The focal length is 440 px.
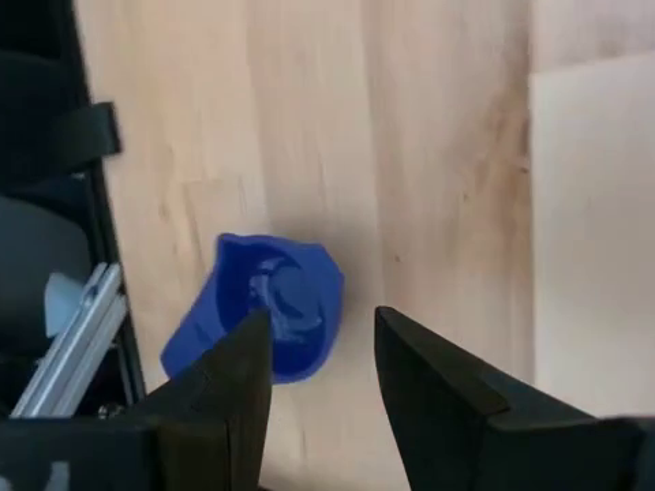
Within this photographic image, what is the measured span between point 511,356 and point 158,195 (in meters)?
0.149

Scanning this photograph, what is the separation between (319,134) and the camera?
0.146 m

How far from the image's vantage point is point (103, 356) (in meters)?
0.226

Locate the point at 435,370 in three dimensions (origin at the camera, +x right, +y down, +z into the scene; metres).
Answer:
(0.018, 0.021, 0.075)

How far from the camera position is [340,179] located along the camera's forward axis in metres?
0.146

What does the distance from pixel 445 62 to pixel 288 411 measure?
13.9 centimetres

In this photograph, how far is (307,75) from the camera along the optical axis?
144 millimetres

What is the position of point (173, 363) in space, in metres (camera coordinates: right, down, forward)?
(-0.061, 0.046, 0.169)

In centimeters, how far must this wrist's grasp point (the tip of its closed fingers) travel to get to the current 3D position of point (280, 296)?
4.9

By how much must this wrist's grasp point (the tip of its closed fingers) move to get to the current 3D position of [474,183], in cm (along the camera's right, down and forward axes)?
(4.0, -3.6, 1.8)

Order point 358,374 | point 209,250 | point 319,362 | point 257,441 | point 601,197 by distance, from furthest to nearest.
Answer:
point 209,250 > point 358,374 > point 319,362 > point 601,197 > point 257,441

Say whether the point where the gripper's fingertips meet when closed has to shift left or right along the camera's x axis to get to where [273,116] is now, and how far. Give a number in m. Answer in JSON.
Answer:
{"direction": "left", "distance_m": 0.019}

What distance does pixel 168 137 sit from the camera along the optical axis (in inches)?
7.04

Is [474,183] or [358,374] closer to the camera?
[474,183]

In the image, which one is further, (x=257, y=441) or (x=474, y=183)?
(x=474, y=183)

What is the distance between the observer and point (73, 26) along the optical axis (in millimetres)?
192

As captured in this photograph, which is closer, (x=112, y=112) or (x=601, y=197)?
(x=601, y=197)

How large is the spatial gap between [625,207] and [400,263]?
0.194 feet

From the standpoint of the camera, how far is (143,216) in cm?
19.6

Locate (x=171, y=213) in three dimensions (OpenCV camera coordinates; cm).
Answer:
(-6.8, -1.4, 18.8)

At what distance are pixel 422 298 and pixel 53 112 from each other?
200mm

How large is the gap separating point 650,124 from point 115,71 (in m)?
0.189

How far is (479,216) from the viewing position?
0.129 metres

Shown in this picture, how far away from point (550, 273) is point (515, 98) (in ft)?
0.153

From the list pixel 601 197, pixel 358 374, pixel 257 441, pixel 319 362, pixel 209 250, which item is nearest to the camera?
pixel 257 441

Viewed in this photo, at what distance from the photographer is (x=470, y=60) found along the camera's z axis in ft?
0.397

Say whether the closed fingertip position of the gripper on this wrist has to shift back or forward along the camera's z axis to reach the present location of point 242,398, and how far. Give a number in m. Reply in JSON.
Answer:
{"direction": "back", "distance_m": 0.044}
